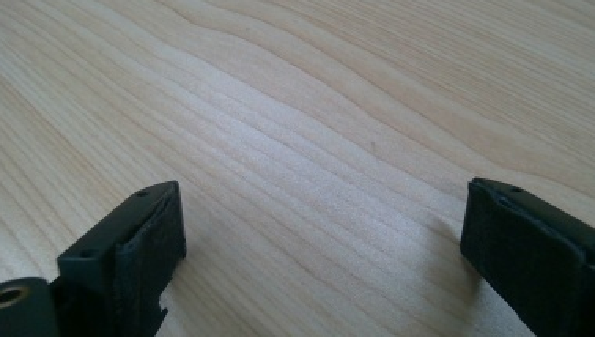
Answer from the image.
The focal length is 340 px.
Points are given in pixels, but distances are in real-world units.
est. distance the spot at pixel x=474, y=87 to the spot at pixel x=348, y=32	5.6 centimeters
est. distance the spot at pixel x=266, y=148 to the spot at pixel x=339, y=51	5.5 centimeters
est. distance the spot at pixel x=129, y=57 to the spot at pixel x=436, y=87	12.2 centimeters
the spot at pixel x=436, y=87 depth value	13.2 centimeters
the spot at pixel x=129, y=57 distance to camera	13.8 centimeters
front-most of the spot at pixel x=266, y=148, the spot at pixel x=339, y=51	The spot at pixel x=266, y=148
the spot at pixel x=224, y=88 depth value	13.0 centimeters
